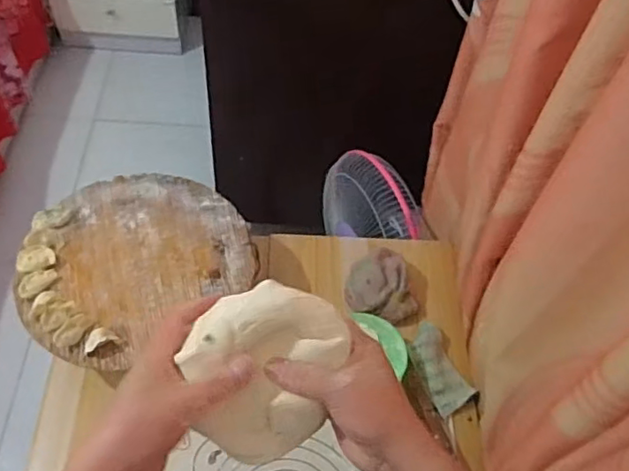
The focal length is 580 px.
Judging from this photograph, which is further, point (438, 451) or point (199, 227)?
point (199, 227)

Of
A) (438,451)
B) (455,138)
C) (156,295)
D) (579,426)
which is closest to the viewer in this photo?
(438,451)

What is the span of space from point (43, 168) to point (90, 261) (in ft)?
3.67

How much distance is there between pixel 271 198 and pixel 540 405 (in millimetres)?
1184

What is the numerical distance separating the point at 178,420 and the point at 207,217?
2.106ft

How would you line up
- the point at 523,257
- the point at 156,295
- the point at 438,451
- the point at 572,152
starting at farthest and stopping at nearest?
1. the point at 156,295
2. the point at 523,257
3. the point at 572,152
4. the point at 438,451

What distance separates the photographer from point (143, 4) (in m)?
2.14

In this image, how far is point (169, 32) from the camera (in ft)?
7.24

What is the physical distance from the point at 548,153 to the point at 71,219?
71.1 centimetres

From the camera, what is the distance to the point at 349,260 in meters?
1.08

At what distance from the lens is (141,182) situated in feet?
3.28

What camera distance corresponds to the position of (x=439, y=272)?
1080mm

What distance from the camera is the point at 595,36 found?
59.1 cm

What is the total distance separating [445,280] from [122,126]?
1.34m

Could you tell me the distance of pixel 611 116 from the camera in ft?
1.83

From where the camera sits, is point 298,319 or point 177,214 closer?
point 298,319

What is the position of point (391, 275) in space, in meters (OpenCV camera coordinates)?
(0.134, 0.076, 1.018)

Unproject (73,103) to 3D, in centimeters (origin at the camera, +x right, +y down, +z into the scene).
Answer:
(-84.3, -44.8, 206.7)

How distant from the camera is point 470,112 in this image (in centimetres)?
101.5

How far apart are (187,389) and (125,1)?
6.826 ft

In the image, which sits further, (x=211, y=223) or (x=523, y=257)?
(x=211, y=223)

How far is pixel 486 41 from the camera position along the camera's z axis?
0.95m

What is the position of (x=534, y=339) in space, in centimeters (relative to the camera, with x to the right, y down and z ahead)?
(26.8, 13.0, 70.7)
